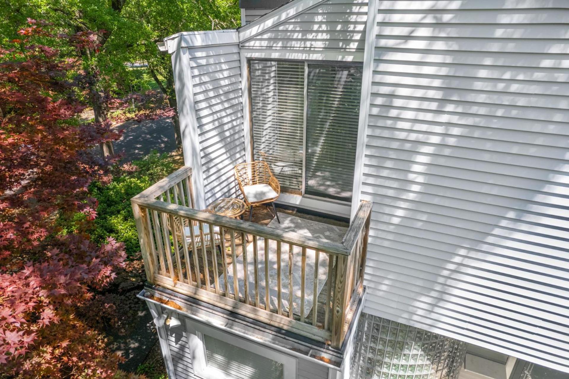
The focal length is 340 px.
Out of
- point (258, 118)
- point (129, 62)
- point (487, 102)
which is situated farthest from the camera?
point (129, 62)

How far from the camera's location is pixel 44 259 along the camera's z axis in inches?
163

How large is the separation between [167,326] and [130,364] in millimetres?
2106

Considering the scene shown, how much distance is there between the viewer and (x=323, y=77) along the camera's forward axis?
4477 millimetres

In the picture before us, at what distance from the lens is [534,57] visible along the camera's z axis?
105 inches

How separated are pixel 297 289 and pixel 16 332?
8.76 feet

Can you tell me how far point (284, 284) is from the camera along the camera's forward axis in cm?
387

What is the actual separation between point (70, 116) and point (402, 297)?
14.8ft

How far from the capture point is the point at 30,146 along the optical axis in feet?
12.4

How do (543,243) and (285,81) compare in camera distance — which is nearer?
(543,243)

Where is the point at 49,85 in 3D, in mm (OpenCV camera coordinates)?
(-3141, -1391, 4496)

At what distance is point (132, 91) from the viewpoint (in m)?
10.4

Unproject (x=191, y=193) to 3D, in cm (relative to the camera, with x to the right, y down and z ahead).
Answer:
(-119, 5, 431)

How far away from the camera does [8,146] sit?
349 centimetres

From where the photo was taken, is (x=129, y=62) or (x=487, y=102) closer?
(x=487, y=102)

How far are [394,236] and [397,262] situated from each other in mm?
324

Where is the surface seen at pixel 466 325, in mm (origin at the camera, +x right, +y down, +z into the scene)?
(1967, 1474, 3643)

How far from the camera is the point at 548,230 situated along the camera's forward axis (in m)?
2.98

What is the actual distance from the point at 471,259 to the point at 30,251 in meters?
5.04

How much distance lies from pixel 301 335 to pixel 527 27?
321 cm

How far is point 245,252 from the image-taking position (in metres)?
3.01

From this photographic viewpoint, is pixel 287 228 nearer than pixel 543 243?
No

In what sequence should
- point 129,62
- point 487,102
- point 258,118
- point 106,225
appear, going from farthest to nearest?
point 129,62
point 106,225
point 258,118
point 487,102
